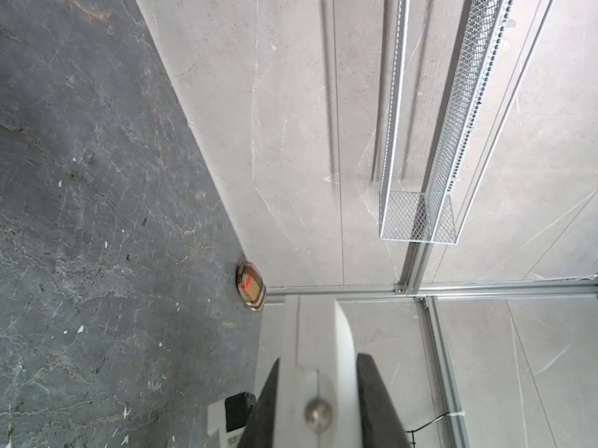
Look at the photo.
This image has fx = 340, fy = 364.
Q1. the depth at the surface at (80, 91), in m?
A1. around 0.299 metres

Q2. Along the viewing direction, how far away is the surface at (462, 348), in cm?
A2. around 89.4 centimetres

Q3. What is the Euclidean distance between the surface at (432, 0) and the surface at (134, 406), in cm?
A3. around 54.3 centimetres

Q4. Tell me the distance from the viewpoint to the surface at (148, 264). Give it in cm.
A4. around 40.9 centimetres

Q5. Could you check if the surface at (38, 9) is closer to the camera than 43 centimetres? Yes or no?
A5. yes

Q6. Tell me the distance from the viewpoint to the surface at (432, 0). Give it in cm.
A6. around 37.7 centimetres

